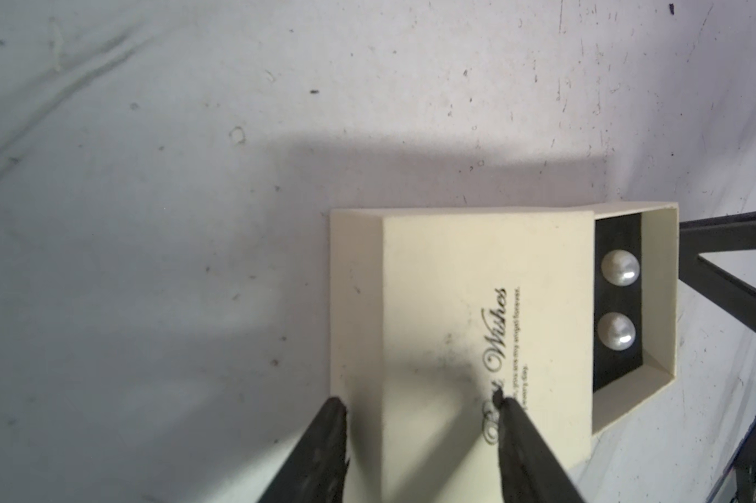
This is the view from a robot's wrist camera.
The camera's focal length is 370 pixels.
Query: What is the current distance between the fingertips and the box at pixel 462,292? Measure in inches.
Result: 1.2 inches.
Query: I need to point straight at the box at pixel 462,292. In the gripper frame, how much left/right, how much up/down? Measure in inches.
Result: Right 0.3 inches and up 1.1 inches.
